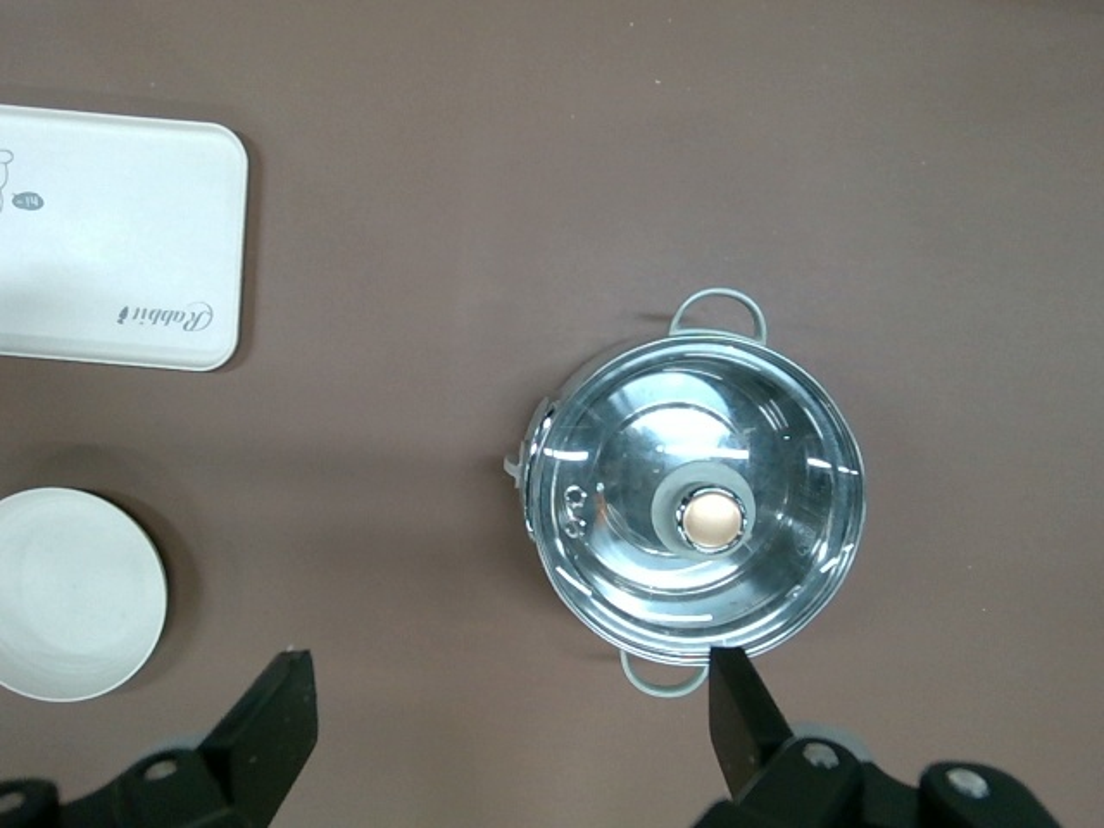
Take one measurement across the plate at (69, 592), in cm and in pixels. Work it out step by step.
Real span ≈ 19.1 cm
Opposite edges: (84, 492), (84, 699)
Apparent span = 699 - 492 = 207 px
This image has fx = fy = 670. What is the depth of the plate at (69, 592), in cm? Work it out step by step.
Depth = focal length * real span / apparent span = 670 * 19.1 / 207 = 61.8 cm
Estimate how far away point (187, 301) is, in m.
0.604
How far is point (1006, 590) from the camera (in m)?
0.611
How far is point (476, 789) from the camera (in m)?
0.633
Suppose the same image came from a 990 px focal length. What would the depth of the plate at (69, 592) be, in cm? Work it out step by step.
Depth = focal length * real span / apparent span = 990 * 19.1 / 207 = 91.3 cm
